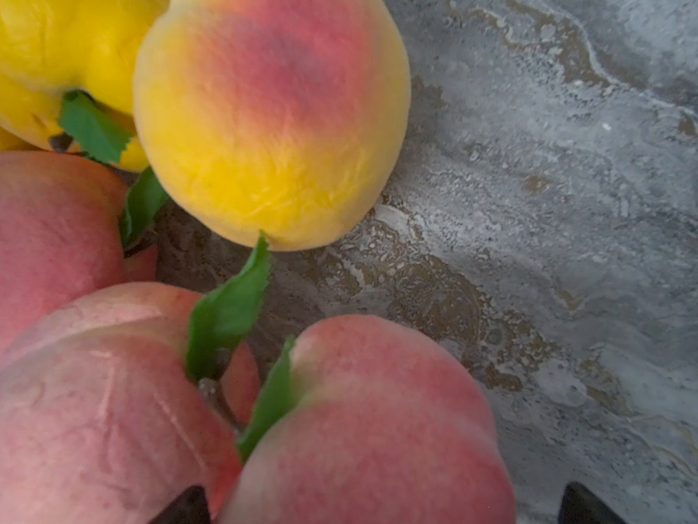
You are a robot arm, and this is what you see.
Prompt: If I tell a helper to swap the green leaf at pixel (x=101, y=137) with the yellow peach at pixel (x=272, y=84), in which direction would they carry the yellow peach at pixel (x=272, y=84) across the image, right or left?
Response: left

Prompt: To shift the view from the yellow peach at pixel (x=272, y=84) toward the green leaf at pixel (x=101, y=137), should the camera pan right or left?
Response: left

